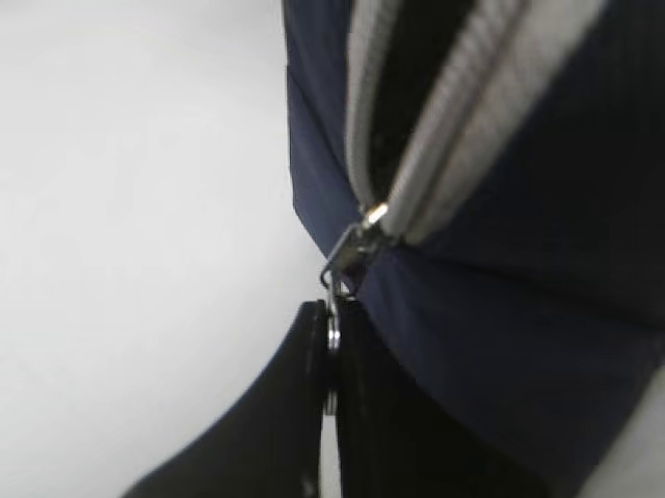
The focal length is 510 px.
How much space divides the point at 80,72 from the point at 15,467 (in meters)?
0.20

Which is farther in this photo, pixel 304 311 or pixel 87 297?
pixel 87 297

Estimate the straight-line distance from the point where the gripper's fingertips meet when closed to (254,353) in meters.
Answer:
0.07

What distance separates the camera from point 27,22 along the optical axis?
301 millimetres

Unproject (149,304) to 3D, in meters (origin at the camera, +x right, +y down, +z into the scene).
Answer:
(-0.071, 0.029, 0.195)

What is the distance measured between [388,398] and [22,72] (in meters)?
0.29

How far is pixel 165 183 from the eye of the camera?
0.748 feet

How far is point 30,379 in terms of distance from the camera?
0.592ft

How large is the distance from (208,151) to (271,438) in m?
0.19

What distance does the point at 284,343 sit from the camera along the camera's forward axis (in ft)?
0.32

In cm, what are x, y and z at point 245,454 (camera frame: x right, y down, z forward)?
(-1.1, 2.8, 6.4)

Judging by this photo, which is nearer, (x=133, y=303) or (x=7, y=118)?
(x=133, y=303)

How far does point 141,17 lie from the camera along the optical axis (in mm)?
299

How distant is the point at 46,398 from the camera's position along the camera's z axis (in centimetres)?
17.6

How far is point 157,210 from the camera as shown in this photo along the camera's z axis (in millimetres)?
220

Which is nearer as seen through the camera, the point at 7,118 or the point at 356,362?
the point at 356,362

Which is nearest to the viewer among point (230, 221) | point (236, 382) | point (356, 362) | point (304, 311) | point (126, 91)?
point (356, 362)

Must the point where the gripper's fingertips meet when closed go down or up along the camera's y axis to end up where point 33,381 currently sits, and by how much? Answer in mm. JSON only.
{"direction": "down", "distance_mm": 28}

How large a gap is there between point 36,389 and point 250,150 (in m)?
0.13

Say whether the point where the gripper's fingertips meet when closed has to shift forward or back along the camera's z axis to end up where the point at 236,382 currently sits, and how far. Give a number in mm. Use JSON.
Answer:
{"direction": "forward", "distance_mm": 56}

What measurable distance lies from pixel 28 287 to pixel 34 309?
0.036 feet

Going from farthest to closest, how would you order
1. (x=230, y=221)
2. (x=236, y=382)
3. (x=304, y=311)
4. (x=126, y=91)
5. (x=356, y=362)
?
1. (x=126, y=91)
2. (x=230, y=221)
3. (x=236, y=382)
4. (x=304, y=311)
5. (x=356, y=362)

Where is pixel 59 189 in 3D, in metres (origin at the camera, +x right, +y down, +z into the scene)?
(-0.122, -0.018, 0.229)

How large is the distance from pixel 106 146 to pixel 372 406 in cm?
21.1

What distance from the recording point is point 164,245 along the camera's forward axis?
0.21 metres

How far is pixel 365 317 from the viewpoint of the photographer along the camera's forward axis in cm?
10.8

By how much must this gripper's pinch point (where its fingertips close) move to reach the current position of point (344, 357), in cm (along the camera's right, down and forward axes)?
(0.3, -0.2, -2.8)
